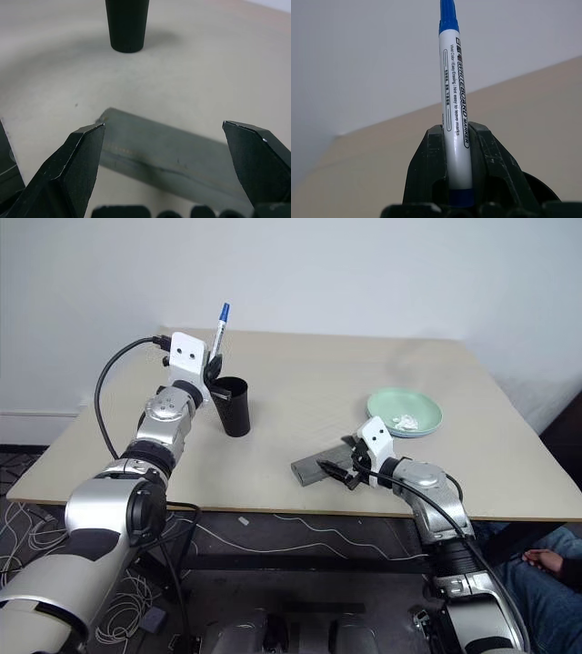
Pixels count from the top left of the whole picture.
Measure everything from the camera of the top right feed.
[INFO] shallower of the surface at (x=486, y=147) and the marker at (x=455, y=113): surface at (x=486, y=147)
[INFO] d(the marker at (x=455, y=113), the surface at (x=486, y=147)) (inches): 1.0
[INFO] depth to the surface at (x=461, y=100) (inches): 3.6
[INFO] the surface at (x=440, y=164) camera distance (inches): 2.5
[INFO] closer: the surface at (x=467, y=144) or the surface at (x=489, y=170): surface at (x=489, y=170)
